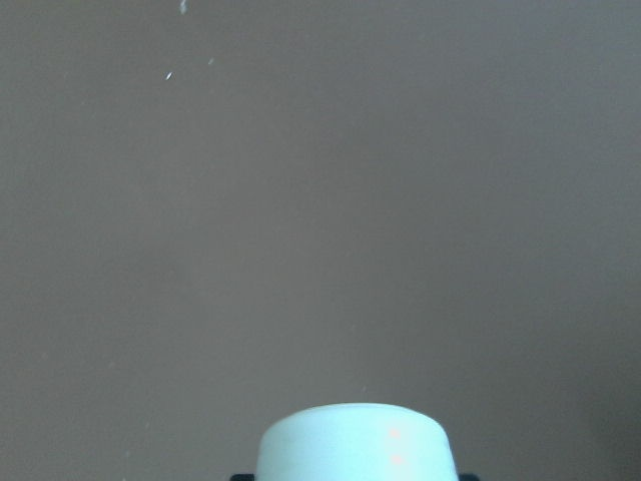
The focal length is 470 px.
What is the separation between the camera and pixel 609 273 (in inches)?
11.13

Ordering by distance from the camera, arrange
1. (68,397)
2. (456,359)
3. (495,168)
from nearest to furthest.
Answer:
1. (495,168)
2. (456,359)
3. (68,397)

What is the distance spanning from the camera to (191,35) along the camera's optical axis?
10.85 inches

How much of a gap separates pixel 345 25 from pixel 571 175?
0.522 ft

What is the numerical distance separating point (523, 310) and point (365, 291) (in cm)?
9.9

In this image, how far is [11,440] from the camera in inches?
13.07

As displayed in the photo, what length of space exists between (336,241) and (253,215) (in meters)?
0.05

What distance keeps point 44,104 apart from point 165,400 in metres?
0.21

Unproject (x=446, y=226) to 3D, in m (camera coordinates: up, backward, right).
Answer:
(0.010, -0.285, 0.076)

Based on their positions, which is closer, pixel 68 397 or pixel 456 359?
pixel 456 359

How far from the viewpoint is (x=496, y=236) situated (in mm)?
284

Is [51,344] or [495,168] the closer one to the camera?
[495,168]

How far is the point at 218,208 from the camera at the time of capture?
0.29m

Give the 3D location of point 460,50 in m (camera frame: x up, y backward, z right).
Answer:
(0.110, -0.267, 0.080)

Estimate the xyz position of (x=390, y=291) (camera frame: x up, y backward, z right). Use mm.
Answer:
(-30, -294, 44)

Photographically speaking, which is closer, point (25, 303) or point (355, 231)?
point (355, 231)

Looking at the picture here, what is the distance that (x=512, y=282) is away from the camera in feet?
0.94

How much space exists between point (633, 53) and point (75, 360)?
39.5cm

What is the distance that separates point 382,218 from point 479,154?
2.69 inches

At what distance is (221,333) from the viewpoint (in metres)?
0.31

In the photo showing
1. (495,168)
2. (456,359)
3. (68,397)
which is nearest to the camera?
(495,168)

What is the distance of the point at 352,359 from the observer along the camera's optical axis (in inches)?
11.96

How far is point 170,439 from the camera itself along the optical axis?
12.71 inches
